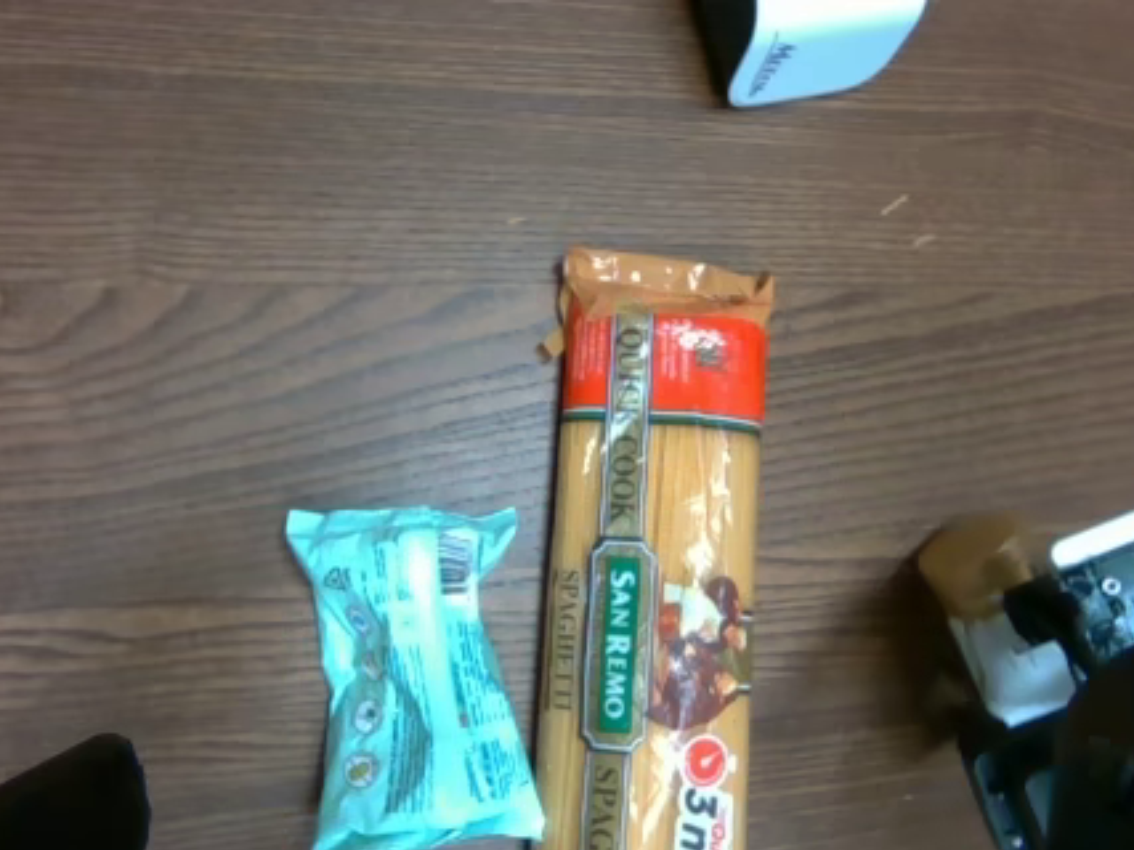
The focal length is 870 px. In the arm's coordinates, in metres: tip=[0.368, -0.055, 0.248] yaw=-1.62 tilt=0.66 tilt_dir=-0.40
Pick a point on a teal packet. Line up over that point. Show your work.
Teal packet: at (428, 771)
Going straight down, the gripper lands at: (411, 668)
Error right in the picture ≈ 0.007 m
Error up in the picture ≈ -0.036 m
Picture right, in the arm's axes = (cos(yaw), sin(yaw)) = (cos(-1.62), sin(-1.62)) = (-0.049, -0.999)
Picture up, in the arm's axes = (-sin(yaw), cos(yaw)) = (0.999, -0.049)
Move = error right * picture right + error up * picture up = 0.007 * (-0.049, -0.999) + (-0.036) * (0.999, -0.049) = (-0.036, -0.005) m
New position = tip + move = (0.368, -0.055) + (-0.036, -0.005) = (0.332, -0.060) m
Length of the move = sqrt((-0.036)^2 + (-0.005)^2) = 0.036 m
Lined up already (within 0.02 m)? 0.036 >= 0.02, so no
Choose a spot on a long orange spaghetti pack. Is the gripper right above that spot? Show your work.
Long orange spaghetti pack: at (665, 317)
Going straight down, the gripper lands at: (411, 668)
Error right in the picture ≈ 0.096 m
Error up in the picture ≈ 0.141 m
Picture right, in the arm's axes = (cos(yaw), sin(yaw)) = (cos(-1.62), sin(-1.62)) = (-0.049, -0.999)
Picture up, in the arm's axes = (-sin(yaw), cos(yaw)) = (0.999, -0.049)
Move = error right * picture right + error up * picture up = 0.096 * (-0.049, -0.999) + 0.141 * (0.999, -0.049) = (0.136, -0.103) m
New position = tip + move = (0.368, -0.055) + (0.136, -0.103) = (0.504, -0.158) m
Length of the move = sqrt(0.136^2 + (-0.103)^2) = 0.171 m
Lined up (within 0.02 m)? 0.171 >= 0.02, so no
